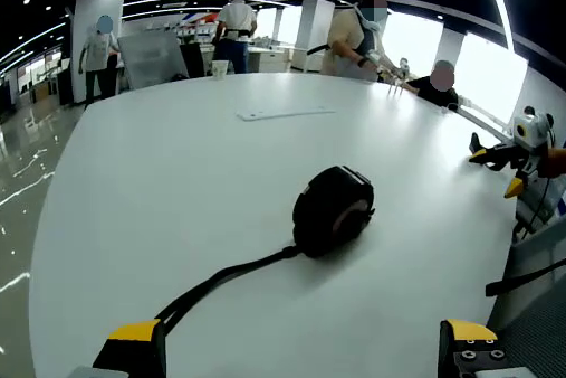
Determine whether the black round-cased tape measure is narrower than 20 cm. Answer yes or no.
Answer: Yes.
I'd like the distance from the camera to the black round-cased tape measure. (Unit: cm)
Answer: 21.0 cm.
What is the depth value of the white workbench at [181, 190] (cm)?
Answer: 29.6 cm.
